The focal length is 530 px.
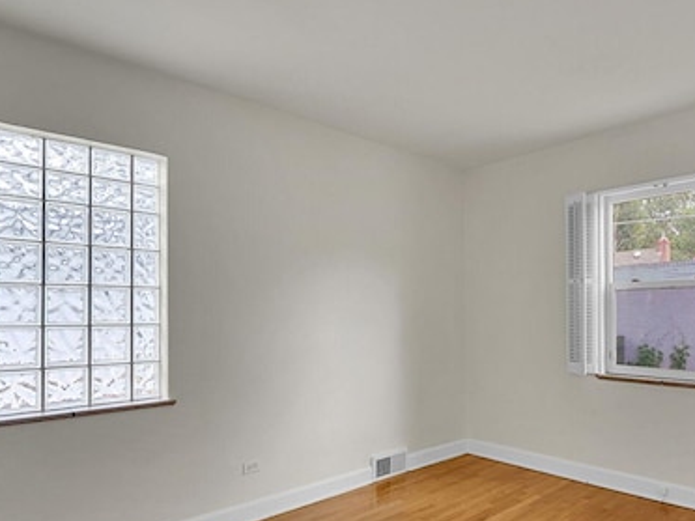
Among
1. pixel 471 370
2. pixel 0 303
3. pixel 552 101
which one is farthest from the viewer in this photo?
pixel 471 370

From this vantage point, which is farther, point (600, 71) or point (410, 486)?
point (410, 486)

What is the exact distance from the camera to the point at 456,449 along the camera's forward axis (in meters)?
4.65

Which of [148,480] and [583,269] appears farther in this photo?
[583,269]

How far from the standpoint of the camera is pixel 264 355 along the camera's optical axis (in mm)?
3560

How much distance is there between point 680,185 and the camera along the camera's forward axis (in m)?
3.41

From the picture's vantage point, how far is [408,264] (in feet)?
14.7

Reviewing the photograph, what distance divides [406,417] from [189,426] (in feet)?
6.04

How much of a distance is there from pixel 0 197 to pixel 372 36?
1.96 metres

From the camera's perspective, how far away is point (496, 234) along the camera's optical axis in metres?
4.68

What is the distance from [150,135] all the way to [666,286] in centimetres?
348

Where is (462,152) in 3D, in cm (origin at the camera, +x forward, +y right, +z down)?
(453, 102, -92)

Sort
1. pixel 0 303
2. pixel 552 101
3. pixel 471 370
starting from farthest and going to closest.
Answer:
pixel 471 370
pixel 552 101
pixel 0 303

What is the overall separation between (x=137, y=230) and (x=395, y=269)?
1.97 metres

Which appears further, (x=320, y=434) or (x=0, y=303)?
(x=320, y=434)

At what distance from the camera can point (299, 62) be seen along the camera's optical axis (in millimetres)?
3053

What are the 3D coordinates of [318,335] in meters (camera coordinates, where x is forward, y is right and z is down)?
(3.85, -0.18, 0.55)

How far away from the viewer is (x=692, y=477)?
314cm

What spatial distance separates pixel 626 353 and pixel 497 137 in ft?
6.42

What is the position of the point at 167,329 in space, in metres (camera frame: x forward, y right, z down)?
(3.20, -1.01, 0.41)

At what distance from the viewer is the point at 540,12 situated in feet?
7.87

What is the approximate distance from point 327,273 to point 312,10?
1.87 metres

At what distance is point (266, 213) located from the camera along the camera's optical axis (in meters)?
3.65
